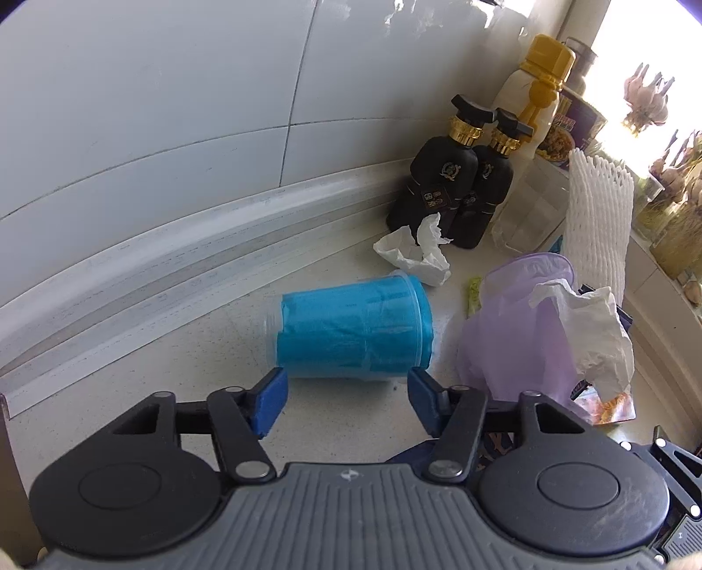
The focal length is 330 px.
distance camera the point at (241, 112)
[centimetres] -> approx. 14.8 centimetres
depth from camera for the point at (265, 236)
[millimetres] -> approx. 221 millimetres
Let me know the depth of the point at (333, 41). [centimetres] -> approx. 14.5 centimetres
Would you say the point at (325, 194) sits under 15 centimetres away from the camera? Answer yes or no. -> no
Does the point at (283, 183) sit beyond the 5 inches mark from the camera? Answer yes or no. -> yes
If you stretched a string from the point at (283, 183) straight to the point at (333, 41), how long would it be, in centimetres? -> approx. 10.4 centimetres
